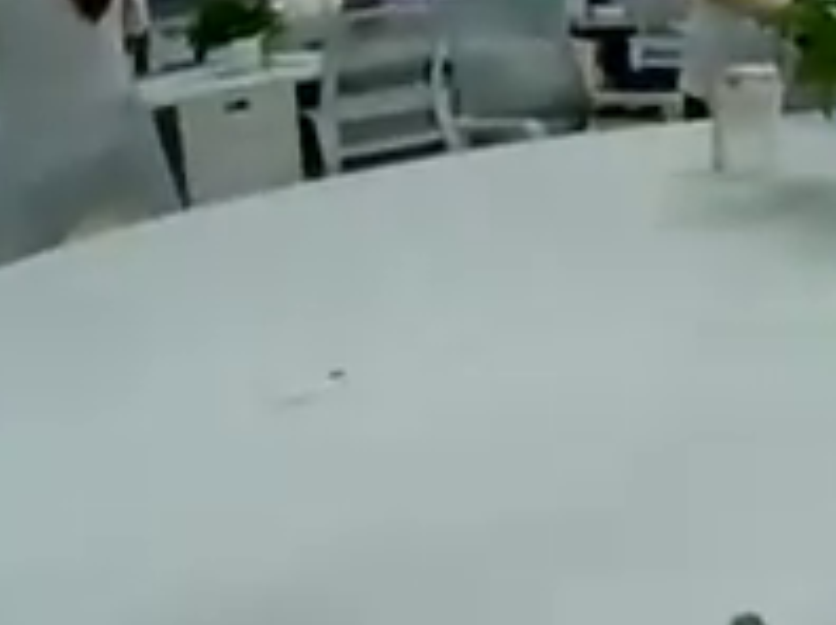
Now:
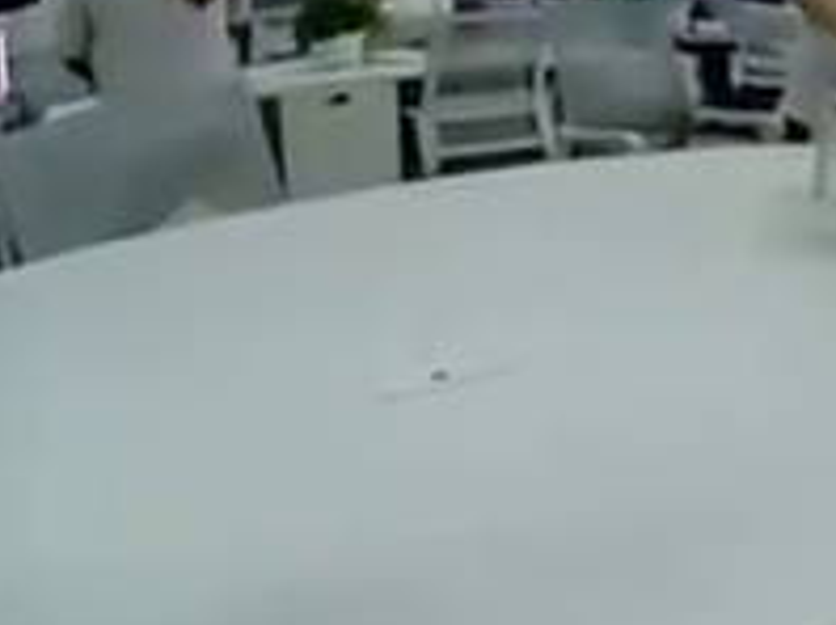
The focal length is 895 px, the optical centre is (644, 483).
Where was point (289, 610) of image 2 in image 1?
[192, 623]
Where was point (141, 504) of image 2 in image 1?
[44, 526]
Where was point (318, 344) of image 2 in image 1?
[216, 350]
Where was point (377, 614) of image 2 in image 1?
[281, 621]
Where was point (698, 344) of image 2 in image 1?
[598, 324]
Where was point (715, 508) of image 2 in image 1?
[620, 488]
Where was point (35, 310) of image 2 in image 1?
out of view
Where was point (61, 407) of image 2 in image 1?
out of view
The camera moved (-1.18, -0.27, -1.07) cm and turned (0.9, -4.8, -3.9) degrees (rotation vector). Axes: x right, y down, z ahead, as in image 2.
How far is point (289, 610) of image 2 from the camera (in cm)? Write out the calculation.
Match in image 1: (192, 623)
Lens distortion: too large to triangulate
Depth ≈ 39.6 cm
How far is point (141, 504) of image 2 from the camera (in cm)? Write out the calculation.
Match in image 1: (44, 526)
Lens distortion: too large to triangulate
Depth ≈ 46.3 cm
